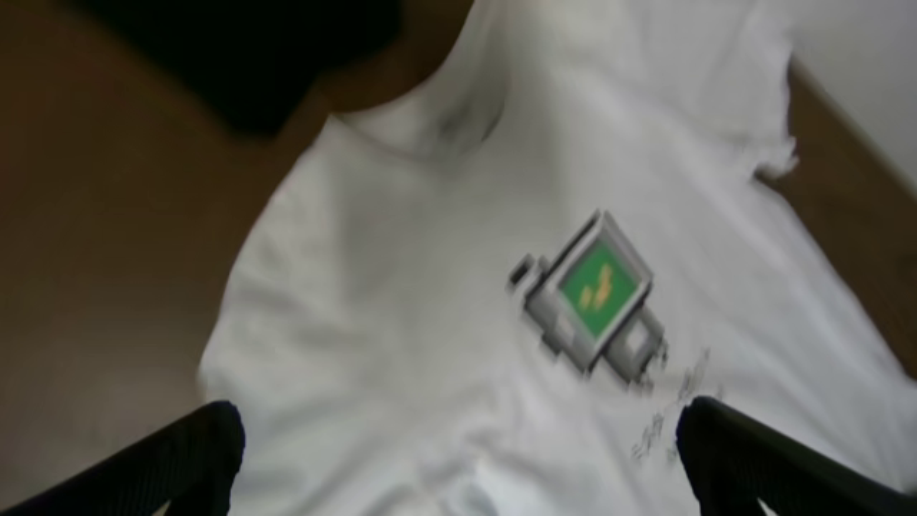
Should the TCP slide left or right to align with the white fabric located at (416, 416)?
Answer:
I'd say left.
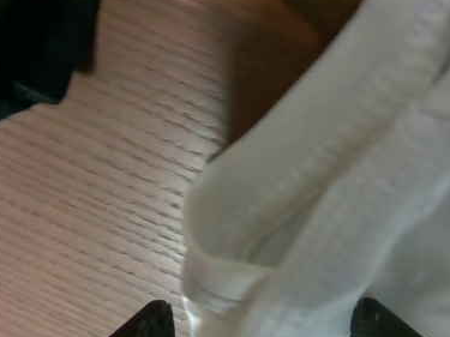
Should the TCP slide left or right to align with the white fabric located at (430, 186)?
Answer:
I'd say right.
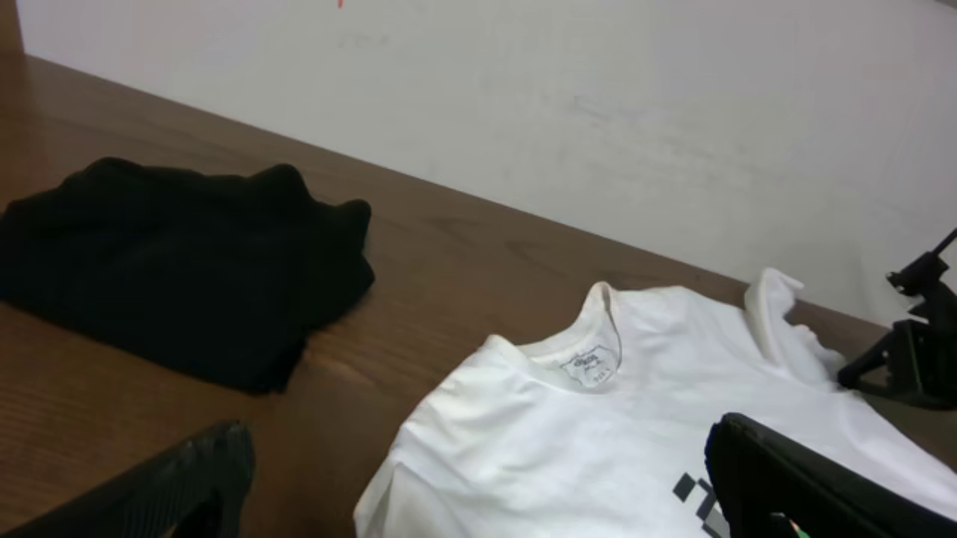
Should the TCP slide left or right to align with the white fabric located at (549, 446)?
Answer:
I'd say right.
